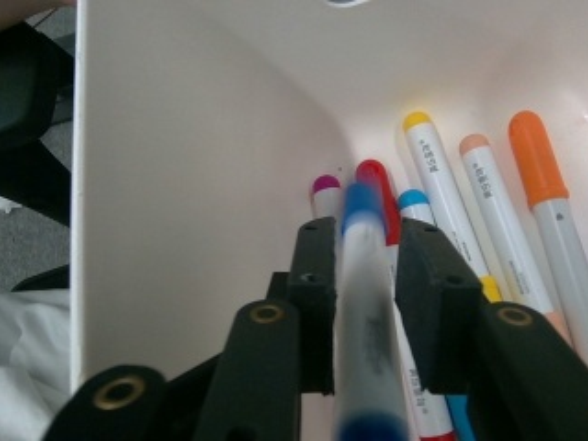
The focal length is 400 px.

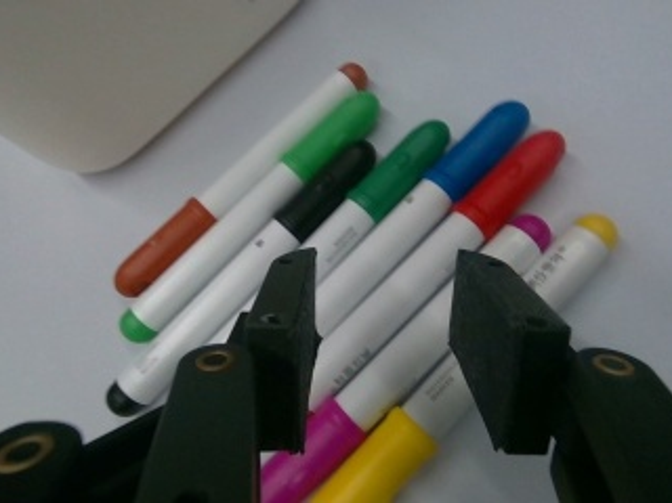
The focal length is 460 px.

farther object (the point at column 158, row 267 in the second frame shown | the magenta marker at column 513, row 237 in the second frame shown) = The point at column 158, row 267 in the second frame shown.
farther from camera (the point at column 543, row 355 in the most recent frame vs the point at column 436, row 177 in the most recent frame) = The point at column 436, row 177 in the most recent frame.
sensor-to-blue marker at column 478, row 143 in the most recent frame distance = 16.1 cm.
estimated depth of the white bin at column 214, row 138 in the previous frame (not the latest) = 12.4 cm.
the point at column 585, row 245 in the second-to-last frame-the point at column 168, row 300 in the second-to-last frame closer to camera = The point at column 168, row 300 in the second-to-last frame.
